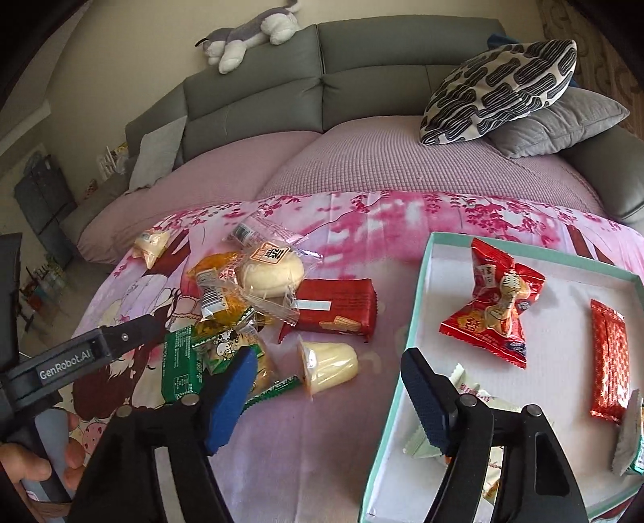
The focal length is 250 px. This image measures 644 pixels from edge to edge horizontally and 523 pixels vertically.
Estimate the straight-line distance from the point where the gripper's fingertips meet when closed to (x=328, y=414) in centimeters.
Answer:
5.8

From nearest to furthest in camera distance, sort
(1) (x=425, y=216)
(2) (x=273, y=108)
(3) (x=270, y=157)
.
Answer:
(1) (x=425, y=216)
(3) (x=270, y=157)
(2) (x=273, y=108)

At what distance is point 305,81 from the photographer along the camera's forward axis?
72.4cm

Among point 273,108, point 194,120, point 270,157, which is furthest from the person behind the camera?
point 194,120

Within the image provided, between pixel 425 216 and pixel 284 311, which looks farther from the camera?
pixel 425 216

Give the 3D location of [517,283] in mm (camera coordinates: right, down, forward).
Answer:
(129, -1, 131)

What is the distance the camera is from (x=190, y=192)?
58.4 cm

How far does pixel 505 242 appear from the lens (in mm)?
181

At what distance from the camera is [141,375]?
0.205m

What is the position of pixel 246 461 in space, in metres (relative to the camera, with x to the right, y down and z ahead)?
(-0.057, 0.127, 0.138)

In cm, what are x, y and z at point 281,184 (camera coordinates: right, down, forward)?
(-8.5, -19.0, 44.3)

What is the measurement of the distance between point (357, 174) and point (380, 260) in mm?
220

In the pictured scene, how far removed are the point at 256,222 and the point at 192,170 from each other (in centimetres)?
70.3

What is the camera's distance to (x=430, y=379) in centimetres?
8.1

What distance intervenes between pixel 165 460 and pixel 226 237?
287 mm

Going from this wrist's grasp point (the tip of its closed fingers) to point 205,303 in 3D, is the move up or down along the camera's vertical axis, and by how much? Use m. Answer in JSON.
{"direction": "up", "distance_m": 0.020}

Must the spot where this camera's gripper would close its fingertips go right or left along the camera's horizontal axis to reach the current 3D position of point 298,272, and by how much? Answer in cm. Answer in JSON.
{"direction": "left", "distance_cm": 2.4}

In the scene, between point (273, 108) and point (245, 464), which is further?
point (273, 108)

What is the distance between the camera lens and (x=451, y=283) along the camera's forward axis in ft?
0.655

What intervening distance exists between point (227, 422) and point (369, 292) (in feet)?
0.459

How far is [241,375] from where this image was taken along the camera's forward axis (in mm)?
91

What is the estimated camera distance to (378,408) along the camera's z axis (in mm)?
150

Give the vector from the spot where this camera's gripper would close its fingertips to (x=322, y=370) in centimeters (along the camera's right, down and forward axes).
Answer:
(-0.4, 1.7, 1.8)

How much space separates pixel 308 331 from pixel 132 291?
28.8cm

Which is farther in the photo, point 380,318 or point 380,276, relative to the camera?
point 380,276

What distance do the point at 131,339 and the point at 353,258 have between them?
0.687 ft

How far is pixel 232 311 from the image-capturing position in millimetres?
206
